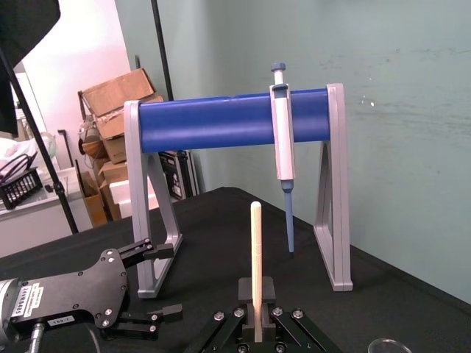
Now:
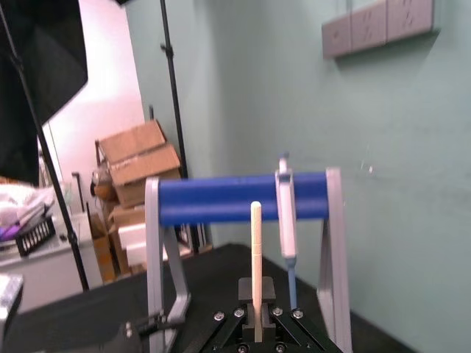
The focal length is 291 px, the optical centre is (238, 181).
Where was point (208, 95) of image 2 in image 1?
[197, 37]
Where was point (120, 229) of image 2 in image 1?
[111, 184]
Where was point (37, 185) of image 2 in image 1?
[16, 136]
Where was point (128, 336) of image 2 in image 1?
[110, 261]
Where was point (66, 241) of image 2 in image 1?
[53, 192]
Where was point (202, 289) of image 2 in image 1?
[194, 229]
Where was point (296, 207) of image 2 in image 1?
[293, 126]
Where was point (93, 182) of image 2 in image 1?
[81, 137]
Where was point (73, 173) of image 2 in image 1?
[59, 130]
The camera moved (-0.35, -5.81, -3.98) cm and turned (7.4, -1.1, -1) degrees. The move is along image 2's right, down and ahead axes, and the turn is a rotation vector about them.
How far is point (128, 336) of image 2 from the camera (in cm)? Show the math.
Same point in image 1: (110, 261)
Lens distortion: small
Corrected for the turn = (110, 261) rotated by (-7.4, 1.1, 1) degrees = (109, 300)
Parallax in y = 300 - 336 = -36 px
Pixels from centre = 300 - 181 = 119 px
Depth = (focal length * move down - pixels from centre * move ahead) / parallax = (291 * (-5.81) - 119 * (-3.98)) / (-36) = (-1690.71 - (-473.62)) / (-36) = -1217.09 / (-36) = 33.8 cm
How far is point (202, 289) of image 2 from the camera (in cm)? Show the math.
Same point in image 1: (194, 229)
Lens distortion: small
Corrected for the turn = (194, 229) rotated by (-7.4, 1.1, 1) degrees = (197, 268)
Parallax in y = 268 - 289 = -21 px
Pixels from centre = 268 - 181 = 87 px
Depth = (focal length * move down - pixels from centre * move ahead) / parallax = (291 * (-5.81) - 87 * (-3.98)) / (-21) = (-1690.71 - (-346.26)) / (-21) = -1344.45 / (-21) = 64.0 cm
